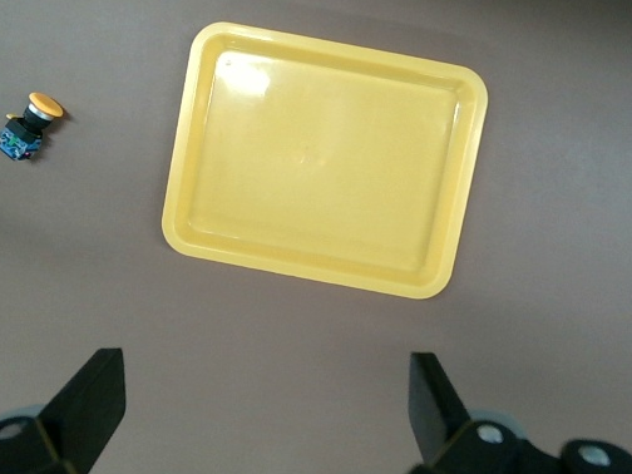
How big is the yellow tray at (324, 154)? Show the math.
Physical span ≈ 33.6 cm
Edge pixels: (177, 133), (468, 188)
Span in pixels = sqrt((468 - 177)^2 + (188 - 133)^2) = 296 px
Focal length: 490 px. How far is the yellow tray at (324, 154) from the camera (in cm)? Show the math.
Distance = focal length * physical span / span in pixels = 490 * 33.6 / 296 = 55.6 cm
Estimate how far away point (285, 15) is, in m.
0.561
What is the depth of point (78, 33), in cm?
56.8
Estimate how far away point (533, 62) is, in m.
0.558
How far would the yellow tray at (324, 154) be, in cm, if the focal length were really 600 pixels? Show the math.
Distance = focal length * physical span / span in pixels = 600 * 33.6 / 296 = 68.1 cm
